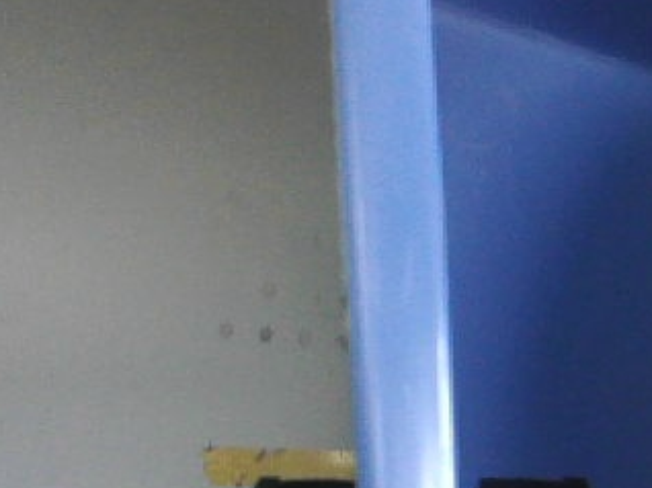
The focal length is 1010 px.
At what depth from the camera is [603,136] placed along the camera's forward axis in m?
0.182

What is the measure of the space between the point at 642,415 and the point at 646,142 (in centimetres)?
5.1

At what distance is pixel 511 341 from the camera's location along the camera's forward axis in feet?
0.536

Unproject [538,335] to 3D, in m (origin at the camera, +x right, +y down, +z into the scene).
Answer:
(0.036, 0.015, 0.167)

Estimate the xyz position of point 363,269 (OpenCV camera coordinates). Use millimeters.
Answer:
(4, 3, 104)

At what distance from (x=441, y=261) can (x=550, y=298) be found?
0.069m

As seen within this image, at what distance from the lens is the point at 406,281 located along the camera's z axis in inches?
4.11

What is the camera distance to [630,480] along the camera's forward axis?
0.570ft

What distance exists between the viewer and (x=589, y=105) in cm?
18.1

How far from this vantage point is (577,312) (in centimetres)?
17.2

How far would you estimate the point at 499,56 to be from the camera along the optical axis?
0.561 ft

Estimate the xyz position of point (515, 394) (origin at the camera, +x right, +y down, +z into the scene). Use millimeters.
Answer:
(31, 25, 163)

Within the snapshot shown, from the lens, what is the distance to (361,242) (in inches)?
4.13

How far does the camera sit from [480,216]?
0.545ft

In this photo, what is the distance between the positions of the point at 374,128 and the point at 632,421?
93mm
